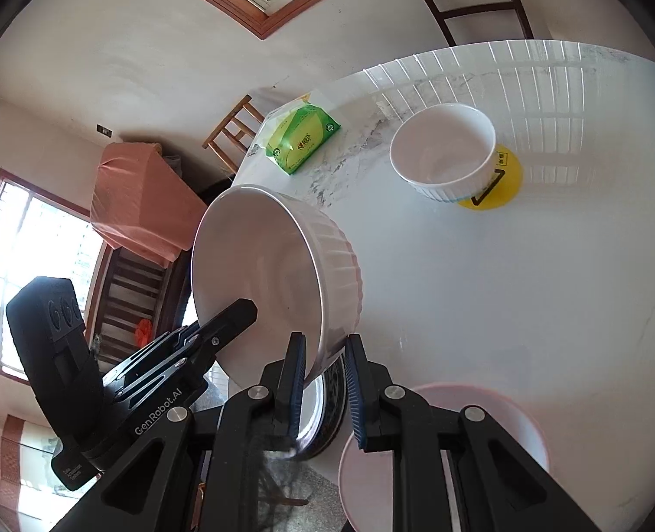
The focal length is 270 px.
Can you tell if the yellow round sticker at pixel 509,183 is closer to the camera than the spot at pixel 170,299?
yep
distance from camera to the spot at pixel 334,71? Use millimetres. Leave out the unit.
970
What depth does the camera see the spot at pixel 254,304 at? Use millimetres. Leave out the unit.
167
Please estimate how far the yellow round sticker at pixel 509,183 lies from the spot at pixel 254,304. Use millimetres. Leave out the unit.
264
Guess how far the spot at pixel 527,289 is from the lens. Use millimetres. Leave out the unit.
184
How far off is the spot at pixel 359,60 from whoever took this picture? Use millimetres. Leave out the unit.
881
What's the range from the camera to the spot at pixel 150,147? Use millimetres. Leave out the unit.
1685
